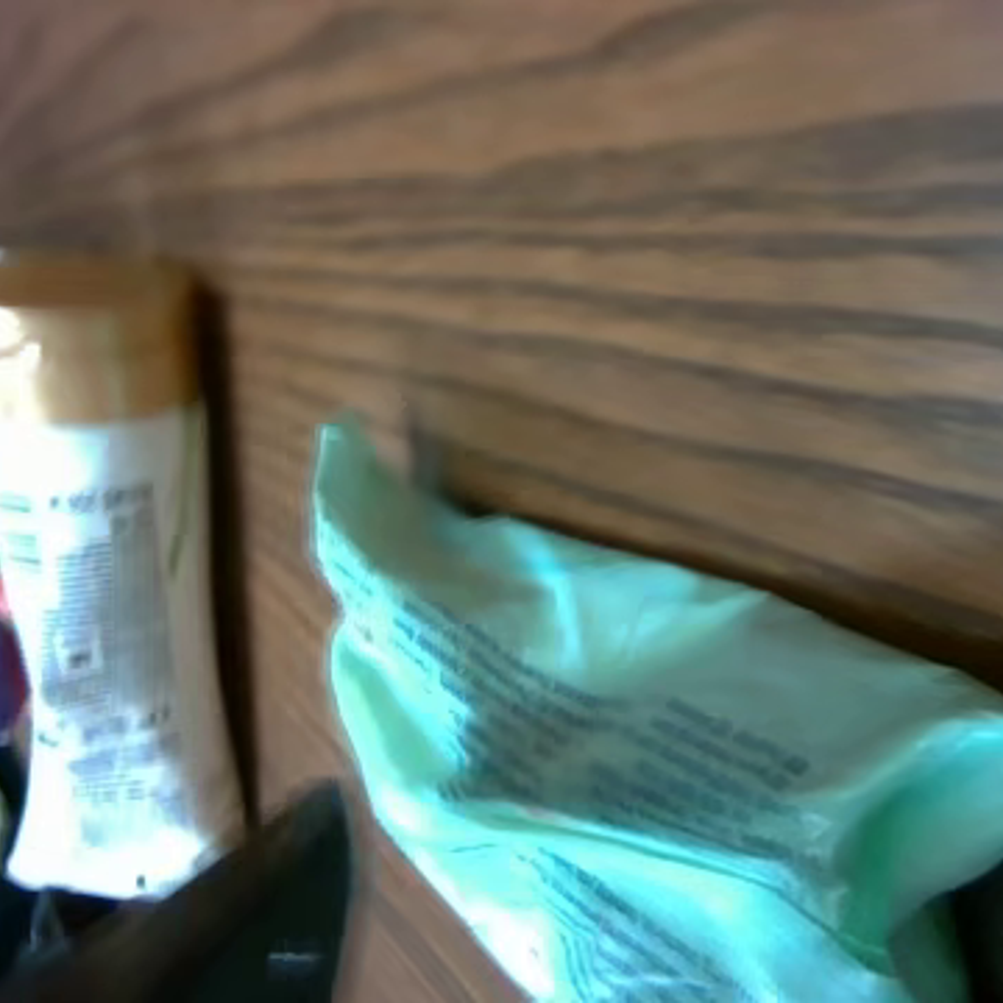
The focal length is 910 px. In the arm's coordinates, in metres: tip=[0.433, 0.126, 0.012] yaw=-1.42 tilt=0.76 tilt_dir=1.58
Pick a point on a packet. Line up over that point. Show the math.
Packet: at (672, 753)
Going straight down, the gripper lands at: (633, 828)
Error right in the image ≈ 0.001 m
Error up in the image ≈ 0.007 m
Image right, in the arm's axes = (cos(yaw), sin(yaw)) = (cos(-1.42), sin(-1.42)) = (0.150, -0.989)
Image up, in the arm's axes = (-sin(yaw), cos(yaw)) = (0.989, 0.150)
Move = error right · image right + error up · image up = 0.001 · (0.150, -0.989) + 0.007 · (0.989, 0.150) = (0.007, 0.000) m
Goal = tip + move = (0.433, 0.126) + (0.007, 0.000) = (0.440, 0.126) m
Length of the move = √(0.007² + 0.000²) = 0.007 m
Lined up to begin with (within 0.02 m)? 0.007 < 0.02, so yes
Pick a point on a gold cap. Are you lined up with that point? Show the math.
Gold cap: at (82, 335)
Going straight down, the gripper lands at: (633, 828)
Error right in the image ≈ -0.157 m
Error up in the image ≈ 0.035 m
Image right, in the arm's axes = (cos(yaw), sin(yaw)) = (cos(-1.42), sin(-1.42)) = (0.150, -0.989)
Image up, in the arm's axes = (-sin(yaw), cos(yaw)) = (0.989, 0.150)
Move = error right · image right + error up · image up = -0.157 · (0.150, -0.989) + 0.035 · (0.989, 0.150) = (0.011, 0.161) m
Goal = tip + move = (0.433, 0.126) + (0.011, 0.161) = (0.444, 0.287) m
Length of the move = √(0.011² + 0.161²) = 0.161 m
Lined up (within 0.02 m)? 0.161 ≥ 0.02, so no
